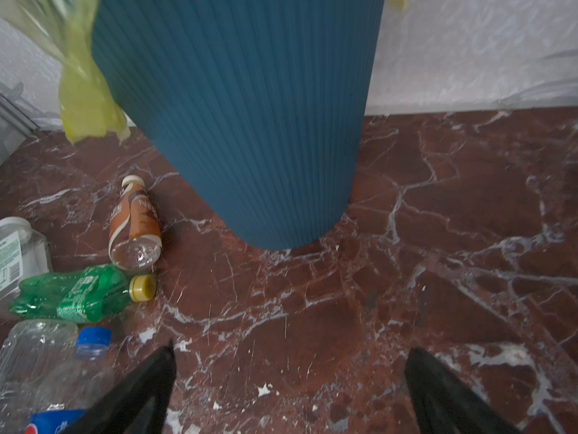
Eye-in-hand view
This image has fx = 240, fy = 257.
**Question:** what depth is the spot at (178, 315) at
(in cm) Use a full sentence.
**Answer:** The camera sees the spot at (178, 315) at a depth of 29.9 cm.

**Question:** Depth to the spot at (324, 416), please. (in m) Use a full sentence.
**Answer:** Relative to the camera, the spot at (324, 416) sits at a depth of 0.225 m.

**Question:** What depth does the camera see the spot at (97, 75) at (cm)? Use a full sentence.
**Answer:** The spot at (97, 75) appears at a camera distance of 10.2 cm.

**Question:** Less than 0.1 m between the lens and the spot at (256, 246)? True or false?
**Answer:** False

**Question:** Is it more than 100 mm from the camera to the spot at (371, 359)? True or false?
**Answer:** True

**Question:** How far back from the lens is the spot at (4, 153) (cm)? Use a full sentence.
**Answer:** From where the picture was taken, the spot at (4, 153) is about 60.9 cm away.

